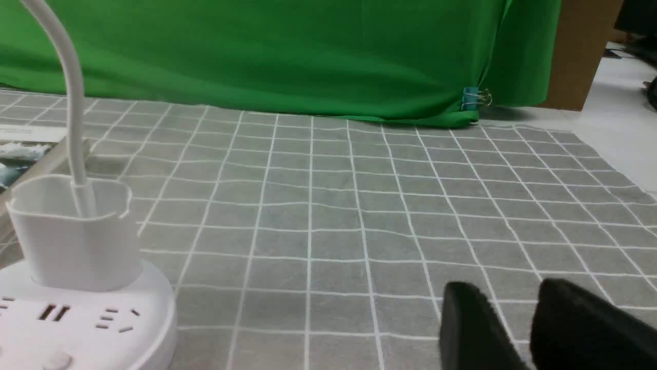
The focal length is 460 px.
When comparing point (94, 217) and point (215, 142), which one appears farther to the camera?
point (215, 142)

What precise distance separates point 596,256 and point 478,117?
0.34 meters

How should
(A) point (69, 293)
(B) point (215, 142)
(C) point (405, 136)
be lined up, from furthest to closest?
(C) point (405, 136)
(B) point (215, 142)
(A) point (69, 293)

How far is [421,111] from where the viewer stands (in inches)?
25.78

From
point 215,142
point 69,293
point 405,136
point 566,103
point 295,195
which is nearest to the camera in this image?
point 69,293

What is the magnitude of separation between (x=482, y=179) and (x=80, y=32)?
543 mm

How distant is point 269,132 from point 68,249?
35.1 centimetres

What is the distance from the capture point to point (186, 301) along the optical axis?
0.33m

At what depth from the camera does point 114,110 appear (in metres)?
0.62

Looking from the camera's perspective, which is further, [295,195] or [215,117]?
[215,117]

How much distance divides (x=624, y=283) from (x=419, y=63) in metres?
0.36

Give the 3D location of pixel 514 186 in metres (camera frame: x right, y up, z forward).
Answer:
(0.198, 0.008, 0.526)

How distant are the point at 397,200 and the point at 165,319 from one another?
10.44 inches

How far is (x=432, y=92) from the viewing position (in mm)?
643

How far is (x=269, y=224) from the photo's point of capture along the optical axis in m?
0.42

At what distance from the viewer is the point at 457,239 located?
426 millimetres

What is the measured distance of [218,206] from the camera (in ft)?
1.45

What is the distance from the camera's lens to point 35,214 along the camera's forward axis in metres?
0.27

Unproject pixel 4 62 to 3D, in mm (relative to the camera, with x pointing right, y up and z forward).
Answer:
(-459, 180, 640)

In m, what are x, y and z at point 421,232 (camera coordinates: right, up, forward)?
(0.077, -0.036, 0.432)

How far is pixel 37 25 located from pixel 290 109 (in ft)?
1.13

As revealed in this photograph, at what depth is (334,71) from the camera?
0.63m
